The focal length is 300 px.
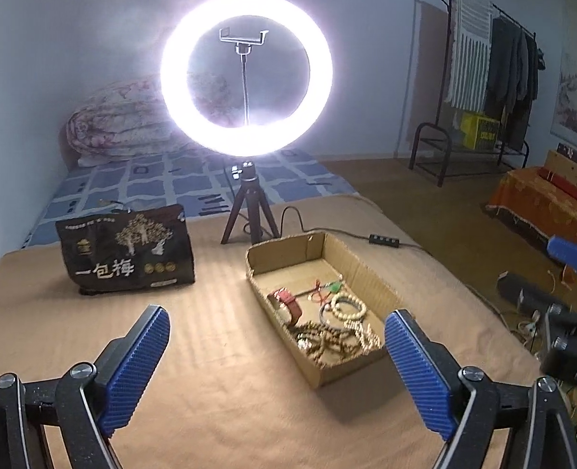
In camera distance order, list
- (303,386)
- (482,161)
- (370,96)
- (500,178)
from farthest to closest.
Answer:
1. (482,161)
2. (500,178)
3. (370,96)
4. (303,386)

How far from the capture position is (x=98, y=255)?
1.395 ft

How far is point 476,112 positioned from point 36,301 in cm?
256.3

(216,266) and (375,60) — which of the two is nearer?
(216,266)

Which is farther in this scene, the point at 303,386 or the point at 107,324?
the point at 107,324

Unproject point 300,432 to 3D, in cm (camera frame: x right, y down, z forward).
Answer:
(1.7, 23.6, 29.8)

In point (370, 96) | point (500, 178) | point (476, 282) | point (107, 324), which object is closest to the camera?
point (107, 324)

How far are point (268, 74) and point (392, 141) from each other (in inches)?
43.76

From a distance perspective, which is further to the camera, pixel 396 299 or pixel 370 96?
pixel 370 96

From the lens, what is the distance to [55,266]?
486mm

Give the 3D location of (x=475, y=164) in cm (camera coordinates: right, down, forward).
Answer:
(175.4, -64.6, 232.5)

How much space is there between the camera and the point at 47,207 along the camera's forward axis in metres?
0.728

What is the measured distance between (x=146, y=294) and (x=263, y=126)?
34.4 centimetres

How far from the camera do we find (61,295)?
428mm

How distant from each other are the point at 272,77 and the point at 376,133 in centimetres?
90.8

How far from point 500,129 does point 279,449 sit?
2650mm

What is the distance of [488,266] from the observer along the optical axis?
1122 millimetres

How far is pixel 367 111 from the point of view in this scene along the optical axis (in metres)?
1.933

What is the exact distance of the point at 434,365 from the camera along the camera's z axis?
0.272 ft

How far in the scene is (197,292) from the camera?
48.4 centimetres

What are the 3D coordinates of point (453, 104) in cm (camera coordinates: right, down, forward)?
(113.1, -87.2, 165.0)

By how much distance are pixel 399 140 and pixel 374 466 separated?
2.289 metres

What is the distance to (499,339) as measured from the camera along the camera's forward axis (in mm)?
408
